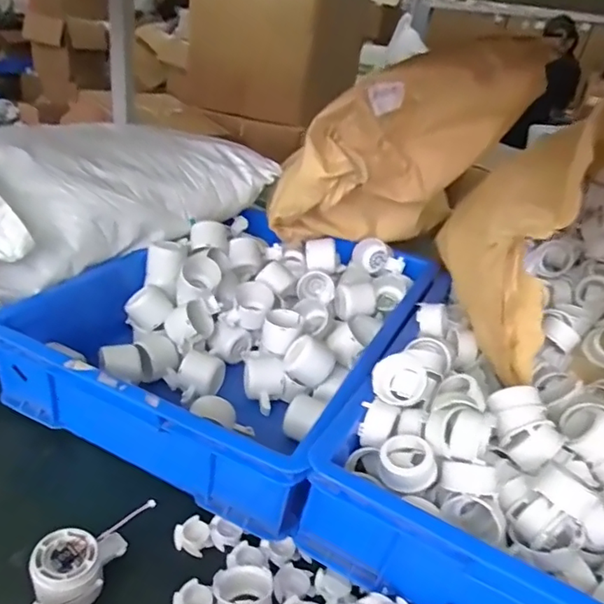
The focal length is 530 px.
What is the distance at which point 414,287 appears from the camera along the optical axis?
2.754 ft

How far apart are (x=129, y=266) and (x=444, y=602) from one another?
1.962 feet

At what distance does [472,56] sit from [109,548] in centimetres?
75.9

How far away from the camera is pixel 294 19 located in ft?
5.77

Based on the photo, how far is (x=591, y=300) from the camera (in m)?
0.82

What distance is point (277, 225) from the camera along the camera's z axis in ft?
2.88

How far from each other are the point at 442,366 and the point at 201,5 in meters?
1.49

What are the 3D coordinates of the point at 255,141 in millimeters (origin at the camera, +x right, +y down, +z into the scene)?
(-157, -486, 1721)

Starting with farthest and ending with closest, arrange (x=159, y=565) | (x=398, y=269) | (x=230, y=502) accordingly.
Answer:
(x=398, y=269) > (x=230, y=502) > (x=159, y=565)

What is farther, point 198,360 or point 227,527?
point 198,360

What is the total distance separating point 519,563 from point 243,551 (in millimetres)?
252

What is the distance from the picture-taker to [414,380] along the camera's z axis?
0.58 meters

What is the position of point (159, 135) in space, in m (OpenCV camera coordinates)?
(-0.292, -0.324, 1.087)

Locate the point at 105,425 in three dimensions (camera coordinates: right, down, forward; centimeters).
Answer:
(-23.0, 14.5, 58.0)

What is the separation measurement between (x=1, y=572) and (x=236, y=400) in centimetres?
35.0

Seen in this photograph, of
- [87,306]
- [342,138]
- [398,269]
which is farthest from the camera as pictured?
[398,269]

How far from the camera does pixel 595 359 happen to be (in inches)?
28.51

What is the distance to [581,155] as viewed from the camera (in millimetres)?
676

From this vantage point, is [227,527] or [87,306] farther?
[87,306]

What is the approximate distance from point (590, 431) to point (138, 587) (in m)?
0.46

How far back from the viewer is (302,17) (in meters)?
1.76

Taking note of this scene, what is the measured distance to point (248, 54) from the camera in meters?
1.79

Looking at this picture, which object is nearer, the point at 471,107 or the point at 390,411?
the point at 390,411
